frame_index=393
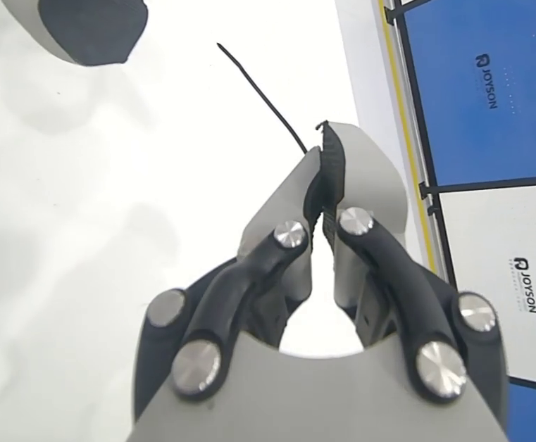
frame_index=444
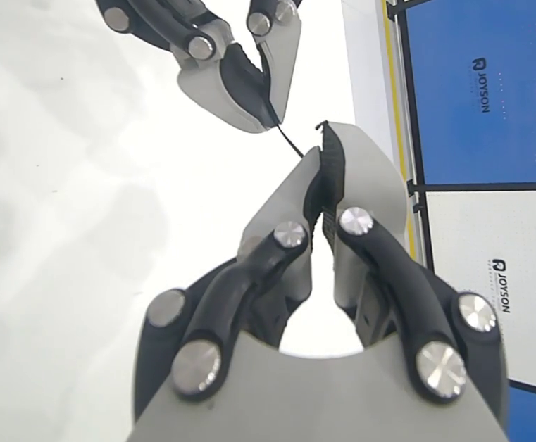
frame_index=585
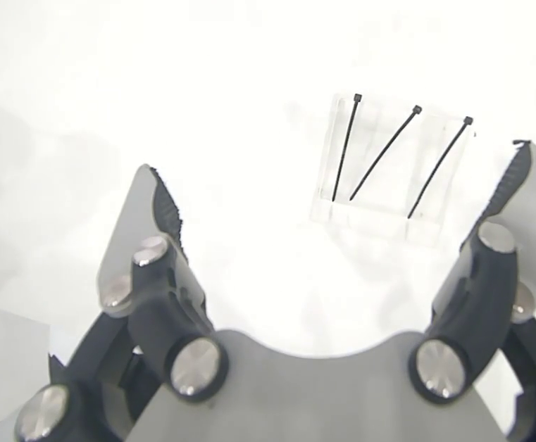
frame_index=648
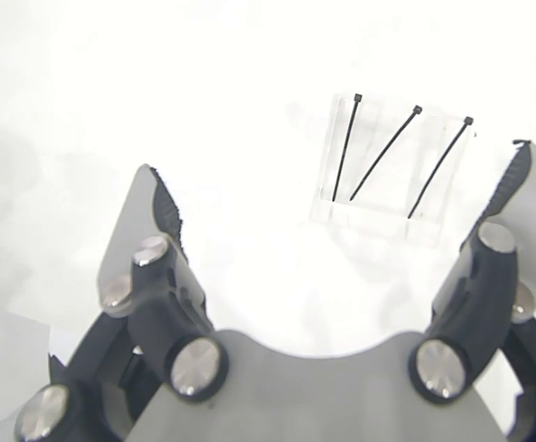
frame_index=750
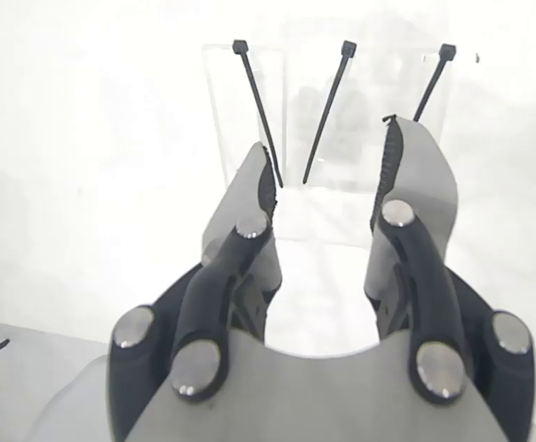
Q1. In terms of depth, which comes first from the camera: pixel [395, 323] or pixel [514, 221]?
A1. Pixel [395, 323]

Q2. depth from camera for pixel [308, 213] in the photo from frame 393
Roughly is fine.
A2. About 11 centimetres

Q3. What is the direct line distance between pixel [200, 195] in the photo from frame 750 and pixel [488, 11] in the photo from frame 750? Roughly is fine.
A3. About 20 centimetres

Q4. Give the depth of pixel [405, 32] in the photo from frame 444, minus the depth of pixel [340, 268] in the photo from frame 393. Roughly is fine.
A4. 155 centimetres

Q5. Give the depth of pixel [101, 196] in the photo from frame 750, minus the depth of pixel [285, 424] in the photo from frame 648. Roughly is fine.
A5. 19 centimetres

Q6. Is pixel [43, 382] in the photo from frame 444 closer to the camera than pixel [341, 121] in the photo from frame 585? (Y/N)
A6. N

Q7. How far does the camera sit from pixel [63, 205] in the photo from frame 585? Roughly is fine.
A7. About 35 centimetres

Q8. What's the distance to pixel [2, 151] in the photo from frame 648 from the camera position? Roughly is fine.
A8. About 34 centimetres

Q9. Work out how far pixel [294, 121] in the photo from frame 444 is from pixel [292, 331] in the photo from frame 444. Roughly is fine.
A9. About 26 centimetres

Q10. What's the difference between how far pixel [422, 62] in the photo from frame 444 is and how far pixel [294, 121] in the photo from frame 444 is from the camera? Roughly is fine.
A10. About 123 centimetres

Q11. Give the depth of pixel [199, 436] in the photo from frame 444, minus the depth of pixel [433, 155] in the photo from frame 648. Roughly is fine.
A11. -16 centimetres

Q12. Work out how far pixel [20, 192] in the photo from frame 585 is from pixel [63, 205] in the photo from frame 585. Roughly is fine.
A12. About 4 centimetres

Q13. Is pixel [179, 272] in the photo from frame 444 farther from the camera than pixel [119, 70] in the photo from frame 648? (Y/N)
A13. Y

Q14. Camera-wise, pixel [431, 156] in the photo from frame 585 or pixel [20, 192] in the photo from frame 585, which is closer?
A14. Pixel [431, 156] in the photo from frame 585

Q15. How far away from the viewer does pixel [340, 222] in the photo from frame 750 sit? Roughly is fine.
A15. About 20 centimetres

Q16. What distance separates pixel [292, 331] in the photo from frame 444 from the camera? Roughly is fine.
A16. About 43 centimetres

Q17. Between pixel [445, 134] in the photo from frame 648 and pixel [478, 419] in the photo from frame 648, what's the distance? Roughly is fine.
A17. About 21 centimetres

